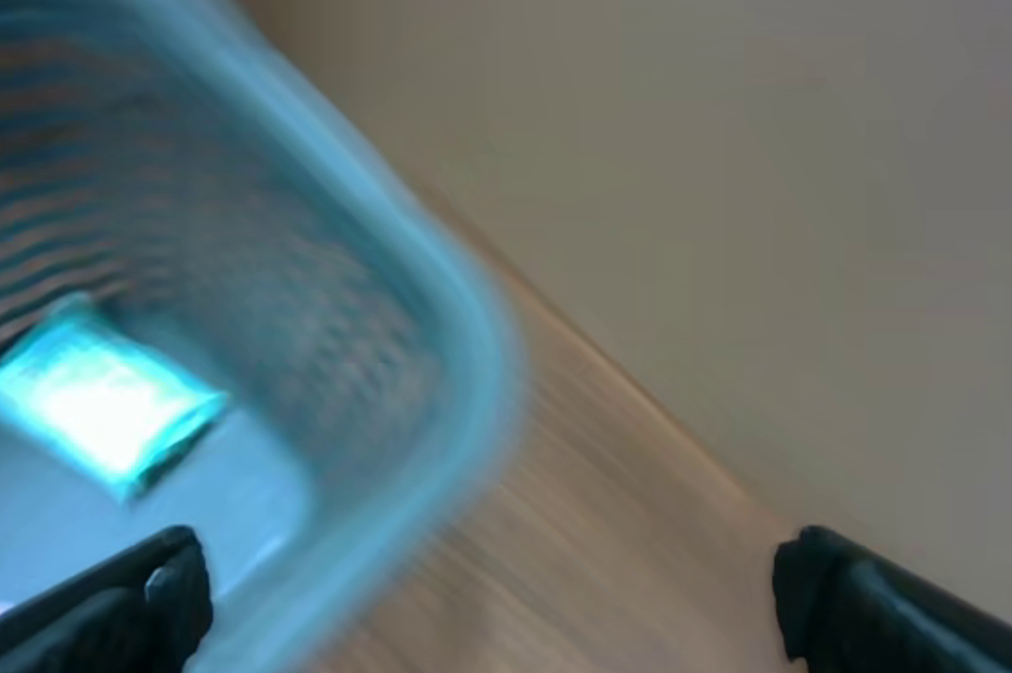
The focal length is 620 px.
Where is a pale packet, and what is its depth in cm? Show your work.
Position in the image: (92, 402)
Edge pixels: (17, 343), (181, 455)
Size in the image = √((181 - 17)² + (455 - 343)²) = 199 px
Real size ≈ 11.9 cm
Depth = focal length · real size / size in the image = 620 · 11.9 / 199 = 37.1 cm
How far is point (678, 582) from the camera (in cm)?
54.0
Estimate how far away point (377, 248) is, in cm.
26.7
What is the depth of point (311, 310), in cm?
31.8
